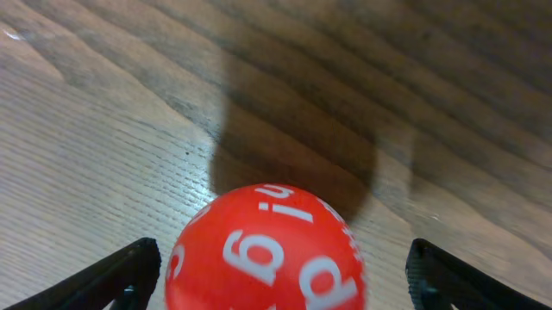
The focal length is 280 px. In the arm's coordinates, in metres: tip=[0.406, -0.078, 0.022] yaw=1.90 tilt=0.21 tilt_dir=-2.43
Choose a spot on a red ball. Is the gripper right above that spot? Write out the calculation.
Red ball: pixel (267, 253)
Spot straight below the gripper: (281, 213)
Offset right in the picture ≈ 0.000 m
Offset up in the picture ≈ 0.016 m, ignoring height (the point only appears below the landing spot because of the viewpoint)
Picture right, in the arm's axes = (cos(yaw), sin(yaw)) = (cos(1.90), sin(1.90)) = (-0.323, 0.946)
Picture up, in the arm's axes = (-sin(yaw), cos(yaw)) = (-0.946, -0.323)
Move = offset right * picture right + offset up * picture up = 0.000 * (-0.323, 0.946) + 0.016 * (-0.946, -0.323) = (-0.015, -0.005) m
Goal = tip + move = (0.406, -0.078) + (-0.015, -0.005) = (0.391, -0.083) m
Length of the move = sqrt((-0.015)^2 + (-0.005)^2) = 0.016 m
Lined up (within 0.02 m)? 0.016 < 0.02, so yes
